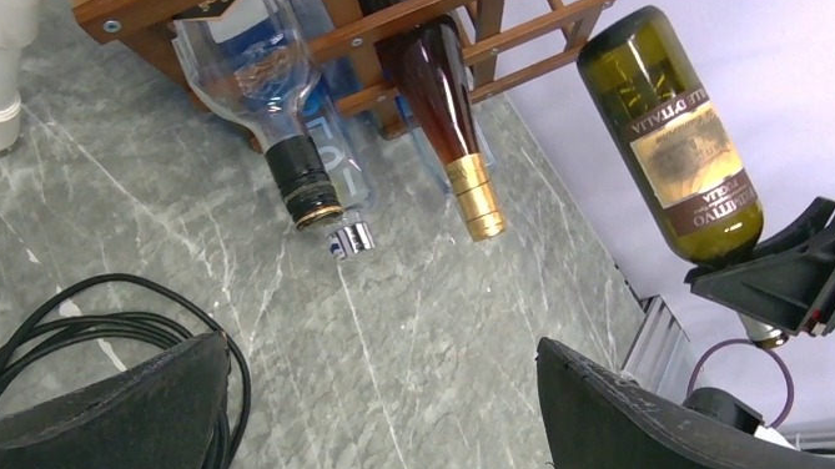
Left/right direction to push the wine bottle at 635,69 to the wine rack at 121,10: left.
Pushing the wine rack at 121,10 to the wine bottle moves it, in depth from the camera, farther
